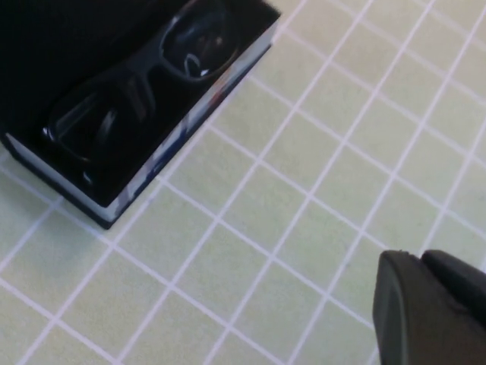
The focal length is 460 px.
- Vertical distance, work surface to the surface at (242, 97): 0.0 centimetres
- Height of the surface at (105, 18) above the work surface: 4.4 centimetres
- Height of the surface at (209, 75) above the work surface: 3.7 centimetres
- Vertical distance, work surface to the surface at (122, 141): 3.7 centimetres
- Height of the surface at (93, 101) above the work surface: 3.9 centimetres
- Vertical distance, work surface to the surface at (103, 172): 3.6 centimetres
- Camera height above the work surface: 26.0 centimetres
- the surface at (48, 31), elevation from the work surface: 4.4 centimetres
